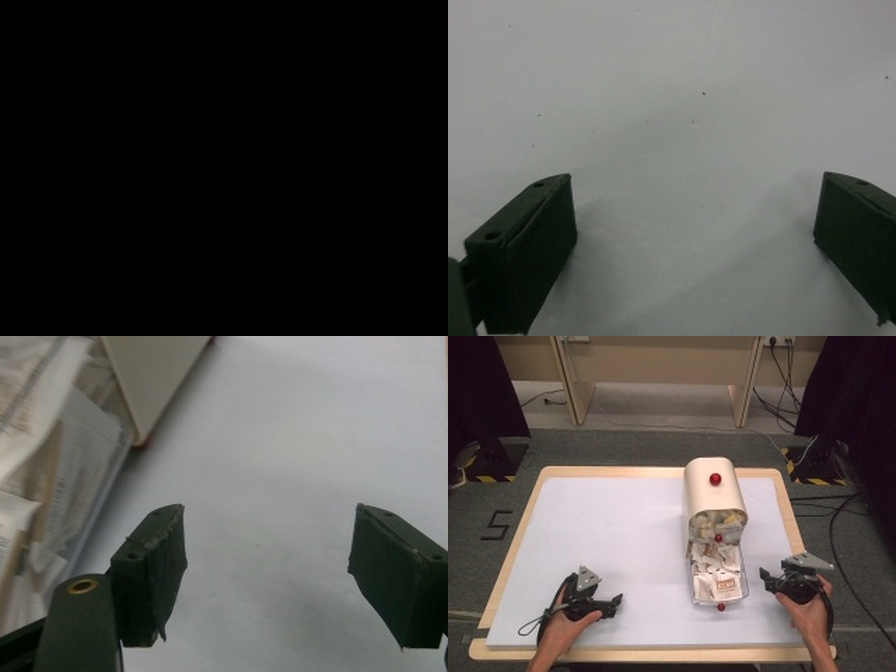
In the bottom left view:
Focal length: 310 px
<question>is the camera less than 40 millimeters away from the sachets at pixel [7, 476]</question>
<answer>No.</answer>
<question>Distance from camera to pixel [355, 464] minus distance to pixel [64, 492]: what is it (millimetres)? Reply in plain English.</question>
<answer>Looks like 48 millimeters.</answer>
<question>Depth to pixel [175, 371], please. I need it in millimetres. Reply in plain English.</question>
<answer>175 millimeters or so.</answer>
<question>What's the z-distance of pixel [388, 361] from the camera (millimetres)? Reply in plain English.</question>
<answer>The depth is 217 millimeters.</answer>
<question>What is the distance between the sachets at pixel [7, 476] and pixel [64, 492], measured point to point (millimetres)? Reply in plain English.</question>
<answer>Close to 19 millimeters.</answer>
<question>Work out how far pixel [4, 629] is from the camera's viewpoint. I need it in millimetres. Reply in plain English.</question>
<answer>106 millimeters from the camera.</answer>
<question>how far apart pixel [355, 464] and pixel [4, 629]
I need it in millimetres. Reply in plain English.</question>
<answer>I get 170 millimeters.</answer>
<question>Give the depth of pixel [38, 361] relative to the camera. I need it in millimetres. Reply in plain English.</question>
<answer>That's 111 millimeters.</answer>
